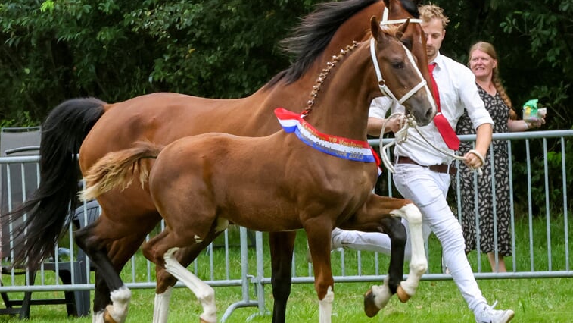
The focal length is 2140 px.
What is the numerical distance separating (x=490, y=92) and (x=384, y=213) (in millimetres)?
6684

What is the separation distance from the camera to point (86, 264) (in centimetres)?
1734

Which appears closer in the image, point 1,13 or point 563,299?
point 563,299

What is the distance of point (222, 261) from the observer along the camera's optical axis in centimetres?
2211

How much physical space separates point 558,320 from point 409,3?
10.1 feet

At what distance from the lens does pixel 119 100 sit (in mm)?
32139

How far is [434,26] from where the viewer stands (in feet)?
42.7

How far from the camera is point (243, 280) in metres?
16.3

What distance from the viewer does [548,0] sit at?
24.0 m

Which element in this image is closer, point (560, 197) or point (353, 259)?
point (353, 259)

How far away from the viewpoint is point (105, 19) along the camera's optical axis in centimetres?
2854

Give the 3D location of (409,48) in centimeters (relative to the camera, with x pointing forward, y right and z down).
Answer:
(1125, 64, -59)

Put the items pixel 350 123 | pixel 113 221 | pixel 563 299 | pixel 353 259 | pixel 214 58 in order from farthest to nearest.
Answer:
pixel 214 58
pixel 353 259
pixel 563 299
pixel 113 221
pixel 350 123

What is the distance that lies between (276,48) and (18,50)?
29.8ft

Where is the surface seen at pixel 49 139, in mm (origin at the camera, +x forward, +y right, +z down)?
(14368, -1592, -150)

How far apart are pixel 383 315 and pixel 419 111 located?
16.0ft

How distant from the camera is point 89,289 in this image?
51.1 feet

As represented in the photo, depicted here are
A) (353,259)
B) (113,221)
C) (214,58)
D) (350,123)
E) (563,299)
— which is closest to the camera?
(350,123)

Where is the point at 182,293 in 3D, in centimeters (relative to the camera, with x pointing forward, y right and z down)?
(2023, -98, 125)

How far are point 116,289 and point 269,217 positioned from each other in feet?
5.02

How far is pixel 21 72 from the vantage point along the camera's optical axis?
33906 mm

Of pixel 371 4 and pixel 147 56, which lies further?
pixel 147 56

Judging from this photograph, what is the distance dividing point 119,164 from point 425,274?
4191mm
